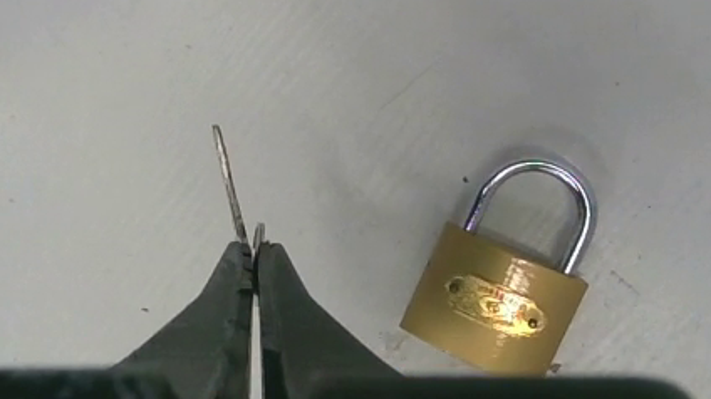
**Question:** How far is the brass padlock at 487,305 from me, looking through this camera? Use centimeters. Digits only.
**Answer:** 20.8

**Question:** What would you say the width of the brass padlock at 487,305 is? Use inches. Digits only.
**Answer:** 1.8

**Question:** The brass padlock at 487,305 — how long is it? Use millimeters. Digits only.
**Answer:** 71

